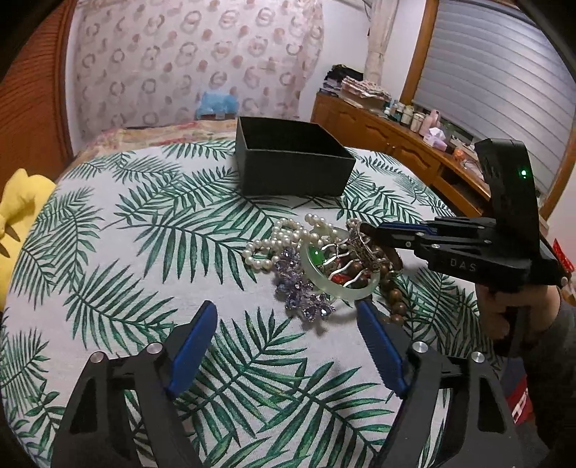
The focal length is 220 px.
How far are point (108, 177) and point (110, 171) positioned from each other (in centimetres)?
1.8

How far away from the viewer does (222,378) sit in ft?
0.378

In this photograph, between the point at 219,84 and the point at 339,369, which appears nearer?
the point at 339,369

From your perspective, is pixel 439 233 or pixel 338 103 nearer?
pixel 439 233

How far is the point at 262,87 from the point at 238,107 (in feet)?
0.995

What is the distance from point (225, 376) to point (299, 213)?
174mm

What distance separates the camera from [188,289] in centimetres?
15.2

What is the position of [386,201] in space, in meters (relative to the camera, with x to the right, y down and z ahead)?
(0.145, -0.064, 0.301)

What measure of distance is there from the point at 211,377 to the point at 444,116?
1994 mm

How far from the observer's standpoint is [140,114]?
4.537ft

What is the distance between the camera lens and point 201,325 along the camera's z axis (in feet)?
0.306

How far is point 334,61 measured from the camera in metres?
1.618

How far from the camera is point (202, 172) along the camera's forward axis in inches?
10.21

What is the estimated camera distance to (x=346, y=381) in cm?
12.8

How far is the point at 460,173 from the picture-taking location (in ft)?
2.889

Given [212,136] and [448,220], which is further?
[212,136]

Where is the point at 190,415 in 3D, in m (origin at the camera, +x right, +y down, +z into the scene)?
(-0.058, 0.101, 0.093)
